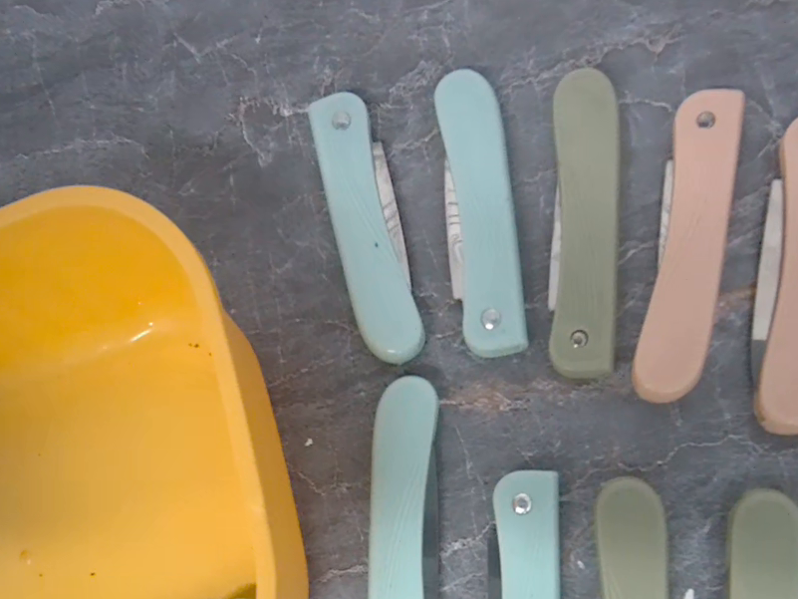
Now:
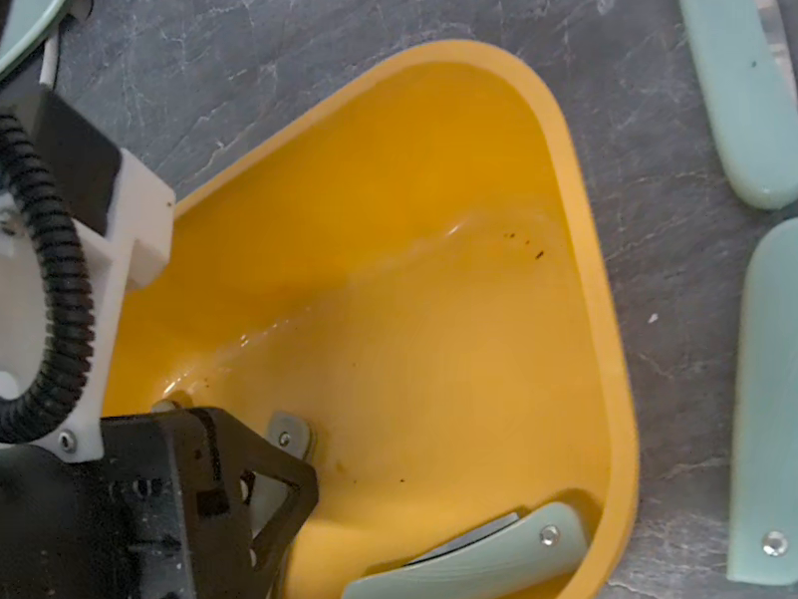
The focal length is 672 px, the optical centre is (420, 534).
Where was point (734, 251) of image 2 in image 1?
[369, 393]
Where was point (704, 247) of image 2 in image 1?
[347, 386]
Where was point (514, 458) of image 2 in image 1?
[190, 562]
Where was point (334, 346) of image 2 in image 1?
[6, 441]
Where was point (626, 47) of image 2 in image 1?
[281, 201]
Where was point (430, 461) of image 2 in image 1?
[110, 563]
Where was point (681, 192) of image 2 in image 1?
[327, 337]
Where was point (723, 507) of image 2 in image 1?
out of view
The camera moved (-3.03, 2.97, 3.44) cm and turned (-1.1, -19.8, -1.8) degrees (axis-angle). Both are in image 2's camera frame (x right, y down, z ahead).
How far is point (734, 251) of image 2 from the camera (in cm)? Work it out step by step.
Match in image 1: (369, 393)
Lens distortion: small, but non-square pixels can throw off triangulation
Depth ≈ 21.5 cm
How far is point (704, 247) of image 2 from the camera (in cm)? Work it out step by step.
Match in image 1: (347, 386)
Lens distortion: small, but non-square pixels can throw off triangulation
Depth ≈ 22.0 cm
